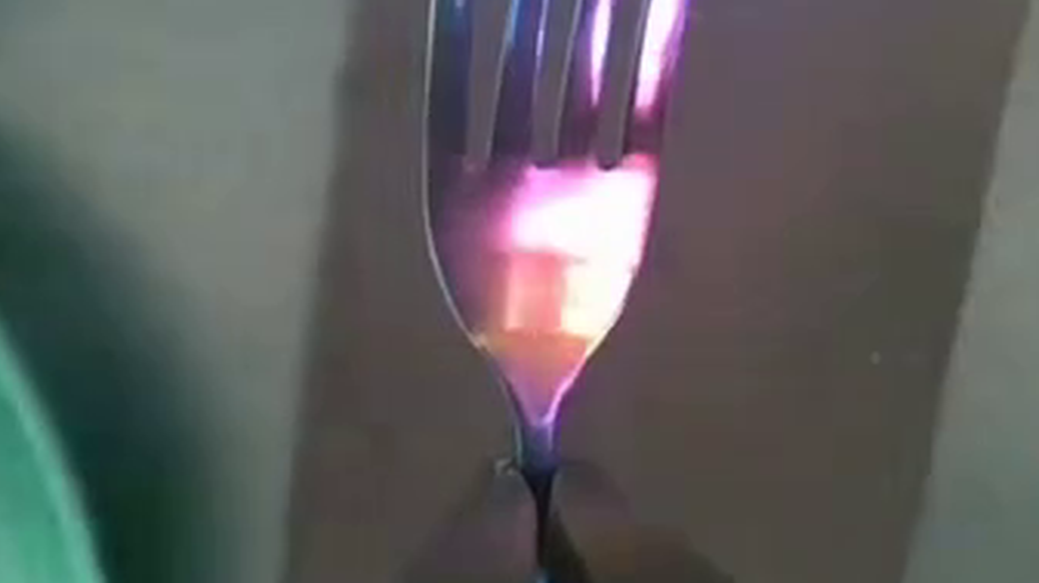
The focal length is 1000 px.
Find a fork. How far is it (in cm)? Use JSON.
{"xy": [537, 202], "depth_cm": 10.6}
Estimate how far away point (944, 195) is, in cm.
16.4
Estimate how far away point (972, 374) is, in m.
0.166
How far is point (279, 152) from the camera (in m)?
0.192
